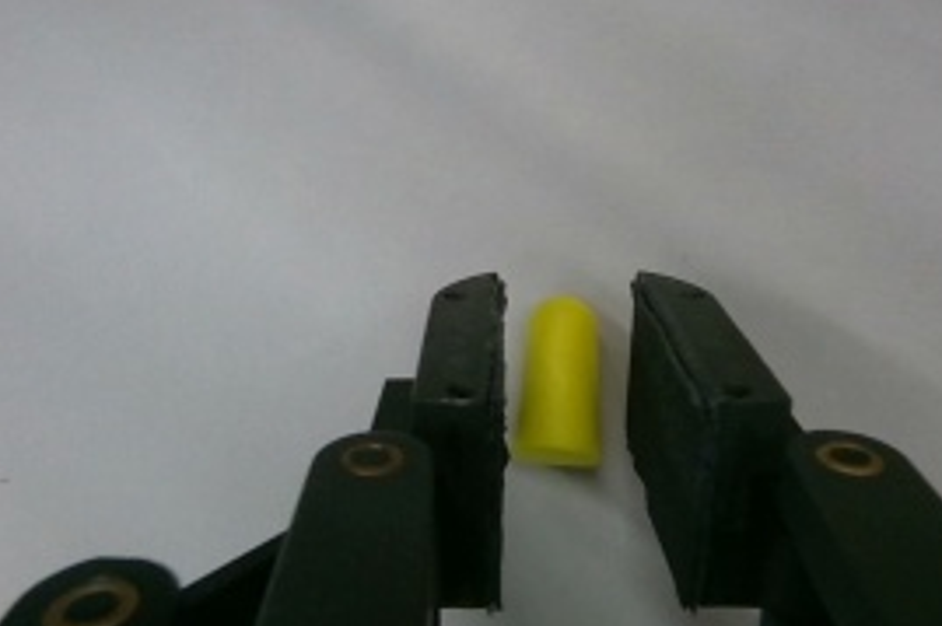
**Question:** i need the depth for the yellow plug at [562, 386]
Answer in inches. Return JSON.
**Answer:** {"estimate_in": 4}

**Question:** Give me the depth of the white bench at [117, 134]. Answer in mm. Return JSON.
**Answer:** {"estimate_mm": 143}

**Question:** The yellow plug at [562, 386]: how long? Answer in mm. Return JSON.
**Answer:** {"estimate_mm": 24}

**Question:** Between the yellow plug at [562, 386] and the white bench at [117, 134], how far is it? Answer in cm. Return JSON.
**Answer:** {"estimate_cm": 10}

